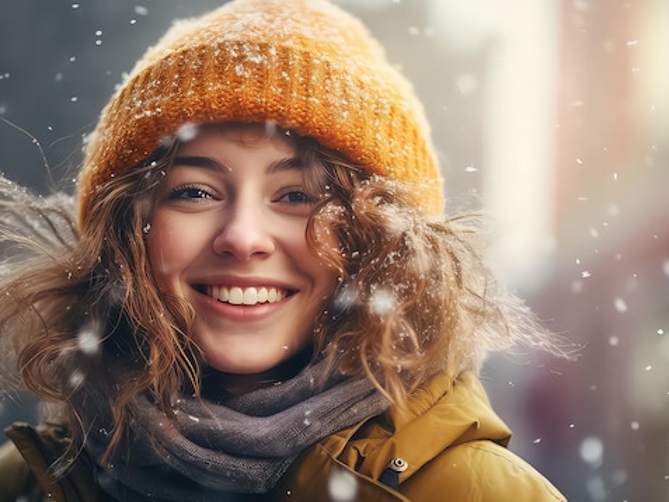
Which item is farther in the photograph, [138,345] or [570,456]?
[570,456]

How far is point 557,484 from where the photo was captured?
14.5 ft

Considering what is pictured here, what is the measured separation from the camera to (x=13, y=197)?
1.73 meters

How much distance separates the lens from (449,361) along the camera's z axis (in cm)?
149

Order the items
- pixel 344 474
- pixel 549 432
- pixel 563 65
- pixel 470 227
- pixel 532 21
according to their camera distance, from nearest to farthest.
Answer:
pixel 344 474
pixel 470 227
pixel 532 21
pixel 563 65
pixel 549 432

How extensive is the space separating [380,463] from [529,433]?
3115 mm

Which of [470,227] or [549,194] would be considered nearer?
[470,227]

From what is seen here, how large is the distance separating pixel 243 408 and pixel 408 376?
279 mm

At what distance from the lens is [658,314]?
4632 millimetres

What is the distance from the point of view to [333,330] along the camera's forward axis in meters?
1.51

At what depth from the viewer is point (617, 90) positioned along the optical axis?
3.95 m

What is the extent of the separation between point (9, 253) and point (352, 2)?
1174 millimetres

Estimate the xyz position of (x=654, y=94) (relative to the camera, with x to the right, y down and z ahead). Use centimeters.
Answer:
(139, -68, 390)

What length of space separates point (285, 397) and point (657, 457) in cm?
372

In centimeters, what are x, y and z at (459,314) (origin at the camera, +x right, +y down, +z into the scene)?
(22, 11, 155)

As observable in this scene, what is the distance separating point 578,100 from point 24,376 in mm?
2763

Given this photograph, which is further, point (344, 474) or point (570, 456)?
point (570, 456)

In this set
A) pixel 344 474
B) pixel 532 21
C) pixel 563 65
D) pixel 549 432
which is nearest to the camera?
pixel 344 474

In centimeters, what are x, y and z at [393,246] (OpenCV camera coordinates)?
(10, -1, 150)

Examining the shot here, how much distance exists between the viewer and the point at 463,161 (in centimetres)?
257

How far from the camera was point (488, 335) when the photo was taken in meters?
1.61

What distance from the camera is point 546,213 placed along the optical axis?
3.80 metres

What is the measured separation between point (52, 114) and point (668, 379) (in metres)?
3.49
